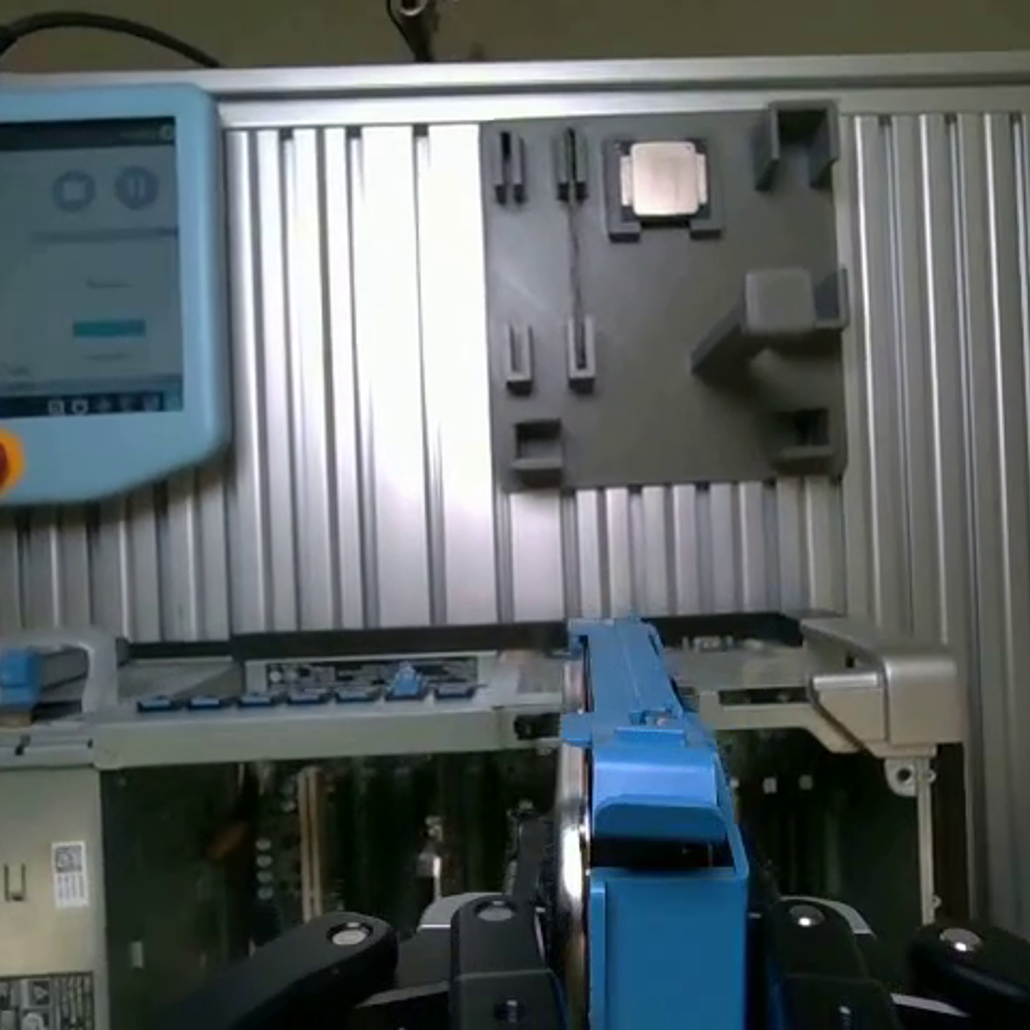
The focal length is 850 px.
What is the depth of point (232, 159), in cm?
49.3
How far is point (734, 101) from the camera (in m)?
0.498
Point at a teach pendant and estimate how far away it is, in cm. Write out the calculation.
Pixel: (37, 277)
Opposite edges: (45, 91), (53, 503)
Apparent size = √((53 − 45)² + (503 − 91)²) = 412 px
Actual size ≈ 22.5 cm
Distance = focal length × actual size ÷ apparent size = 850 × 22.5 ÷ 412 = 46.4 cm
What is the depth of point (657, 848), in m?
0.103
